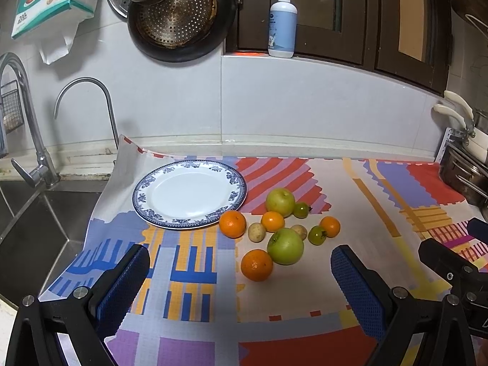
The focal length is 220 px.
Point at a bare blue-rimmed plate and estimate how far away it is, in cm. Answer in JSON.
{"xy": [189, 194], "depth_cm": 41.4}
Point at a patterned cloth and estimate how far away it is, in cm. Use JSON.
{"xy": [186, 345], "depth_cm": 18.7}
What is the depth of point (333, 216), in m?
0.374
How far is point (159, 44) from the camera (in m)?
0.351
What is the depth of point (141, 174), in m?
0.466
